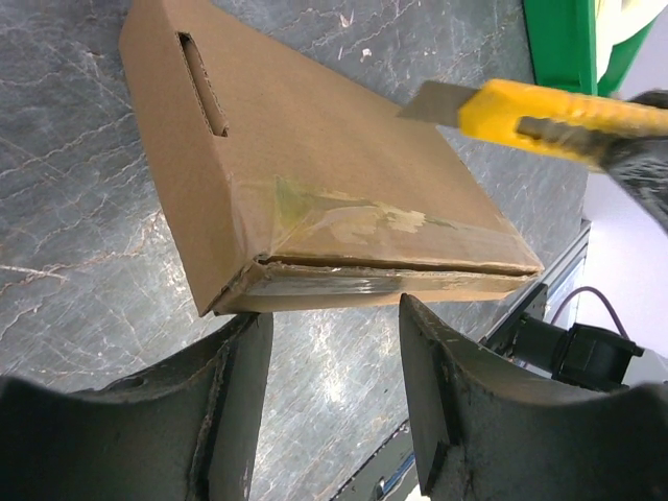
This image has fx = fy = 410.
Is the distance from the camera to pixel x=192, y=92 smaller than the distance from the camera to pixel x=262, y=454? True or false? True.
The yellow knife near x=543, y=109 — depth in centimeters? 12 cm.
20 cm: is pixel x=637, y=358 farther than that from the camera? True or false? True.
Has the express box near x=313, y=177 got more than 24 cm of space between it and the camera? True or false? False.
